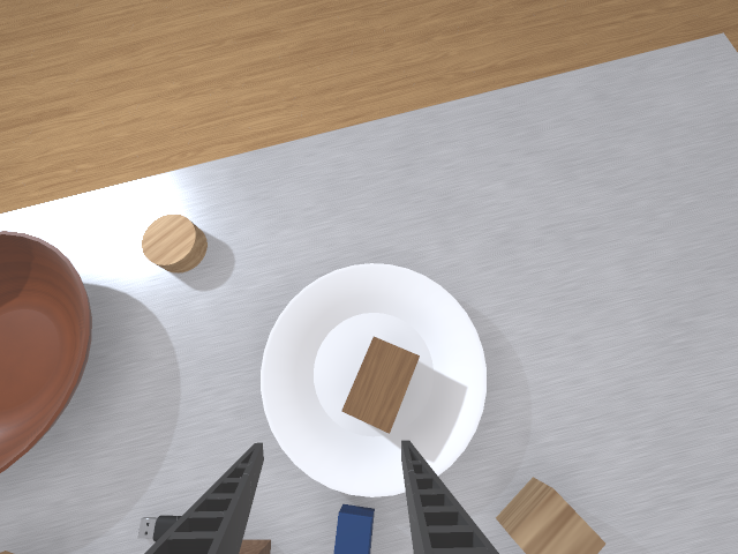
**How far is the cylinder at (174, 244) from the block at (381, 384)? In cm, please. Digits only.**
20.3

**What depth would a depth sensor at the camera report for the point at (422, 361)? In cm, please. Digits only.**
29.3

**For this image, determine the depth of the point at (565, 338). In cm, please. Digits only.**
29.5

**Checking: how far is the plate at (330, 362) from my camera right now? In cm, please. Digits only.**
29.8

